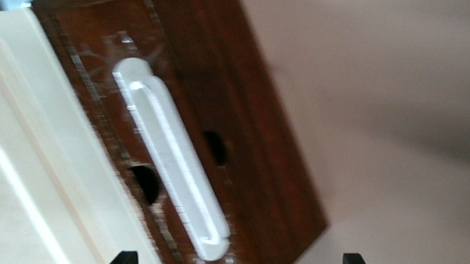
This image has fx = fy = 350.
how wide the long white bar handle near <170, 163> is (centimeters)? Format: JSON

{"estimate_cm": 4.0}

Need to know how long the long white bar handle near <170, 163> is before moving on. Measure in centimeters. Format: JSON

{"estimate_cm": 21.4}

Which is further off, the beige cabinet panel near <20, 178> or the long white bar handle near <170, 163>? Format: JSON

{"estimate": "long white bar handle"}

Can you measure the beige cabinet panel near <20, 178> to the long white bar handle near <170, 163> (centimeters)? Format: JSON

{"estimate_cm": 11.2}

